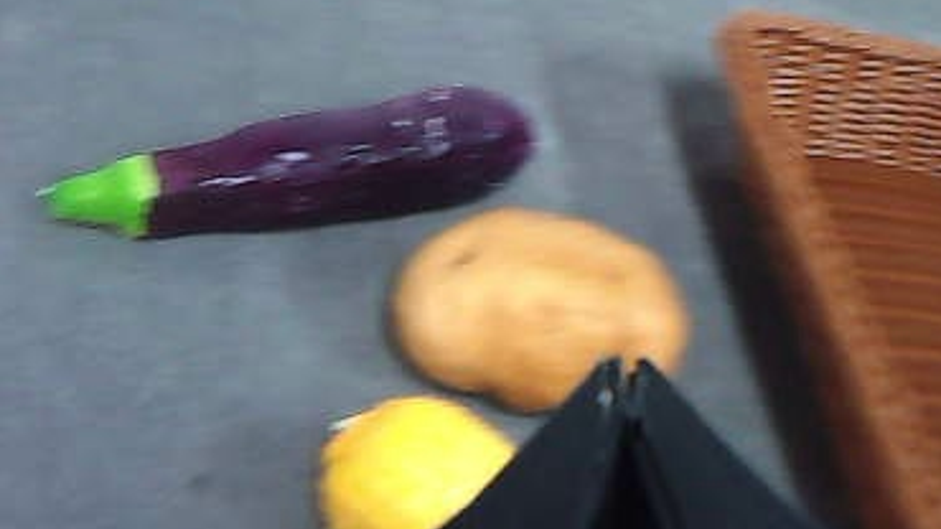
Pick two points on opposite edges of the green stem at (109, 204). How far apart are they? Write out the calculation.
True span ≈ 3.3 cm
Edges: (65, 220), (158, 187)
Span in the image = √((158 − 65)² + (220 − 187)²) = 99 px
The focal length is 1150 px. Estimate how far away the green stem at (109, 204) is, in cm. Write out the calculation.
Distance = focal length × true span ÷ span in the image = 1150 × 3.3 ÷ 99 = 38.3 cm
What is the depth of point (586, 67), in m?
0.56
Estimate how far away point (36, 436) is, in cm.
31.2
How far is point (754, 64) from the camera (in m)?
0.48
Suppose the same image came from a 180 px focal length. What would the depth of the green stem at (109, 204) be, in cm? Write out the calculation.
Distance = focal length × true span ÷ span in the image = 180 × 3.3 ÷ 99 = 6.0 cm
